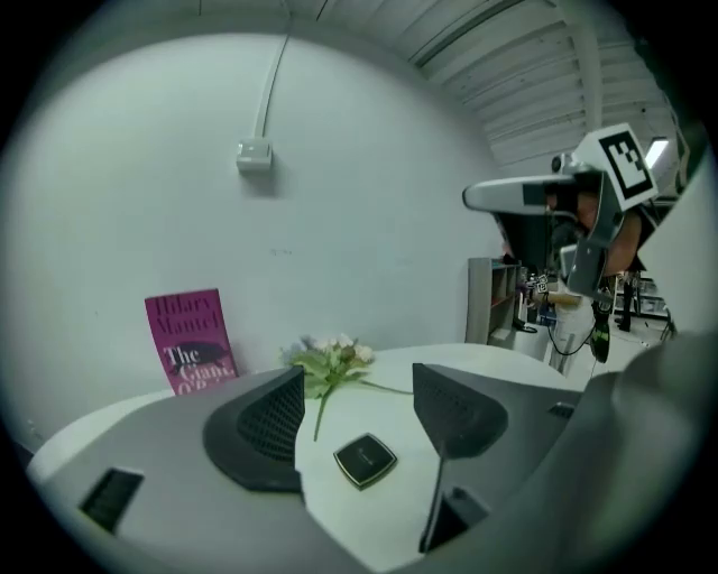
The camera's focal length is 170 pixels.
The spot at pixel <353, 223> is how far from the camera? 501 millimetres.
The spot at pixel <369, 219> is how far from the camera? 526 millimetres.
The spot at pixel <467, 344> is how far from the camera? 473 millimetres.
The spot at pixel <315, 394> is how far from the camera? 302 millimetres.
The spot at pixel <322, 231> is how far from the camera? 454 millimetres.
